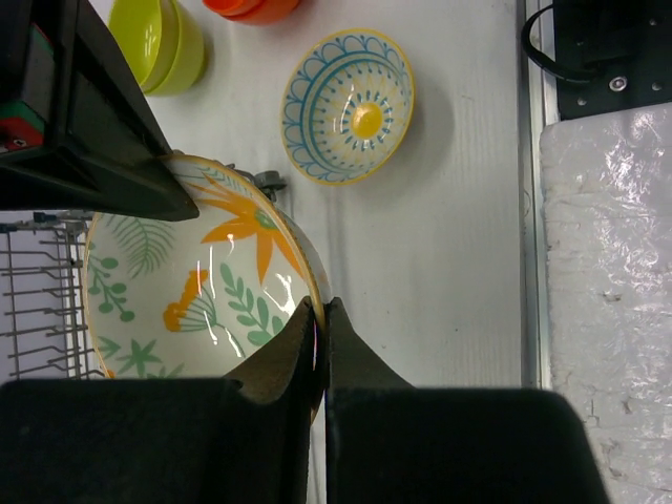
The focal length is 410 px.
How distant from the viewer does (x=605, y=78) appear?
10.64 inches

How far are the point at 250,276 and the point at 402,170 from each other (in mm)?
206

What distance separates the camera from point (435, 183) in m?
0.34

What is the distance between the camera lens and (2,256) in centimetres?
60.5

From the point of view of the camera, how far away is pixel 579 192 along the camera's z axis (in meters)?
0.28

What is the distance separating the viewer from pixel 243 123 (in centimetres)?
44.3

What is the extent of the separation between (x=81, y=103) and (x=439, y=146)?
27.3 centimetres

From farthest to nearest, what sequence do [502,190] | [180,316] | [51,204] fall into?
[502,190]
[180,316]
[51,204]

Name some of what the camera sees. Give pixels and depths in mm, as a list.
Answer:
- floral bowl (200, 285): 193 mm

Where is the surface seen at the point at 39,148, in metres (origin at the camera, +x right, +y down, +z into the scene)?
(-0.073, -0.026, 0.097)

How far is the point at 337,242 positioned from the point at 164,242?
0.707 ft

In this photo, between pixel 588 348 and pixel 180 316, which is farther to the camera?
pixel 588 348

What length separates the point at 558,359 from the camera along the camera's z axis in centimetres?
28.7

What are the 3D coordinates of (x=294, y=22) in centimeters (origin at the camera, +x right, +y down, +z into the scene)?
(-4.8, -23.2, 40.5)

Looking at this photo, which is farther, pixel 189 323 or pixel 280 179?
pixel 280 179

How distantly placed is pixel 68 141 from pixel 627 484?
0.35 meters

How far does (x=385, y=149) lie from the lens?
33.9 cm

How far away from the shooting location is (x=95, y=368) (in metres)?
0.59
